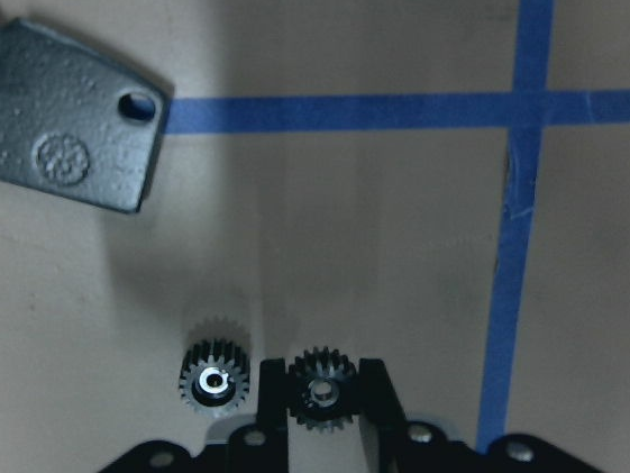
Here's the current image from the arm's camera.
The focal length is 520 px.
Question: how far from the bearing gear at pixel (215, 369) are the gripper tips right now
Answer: 1.3 in

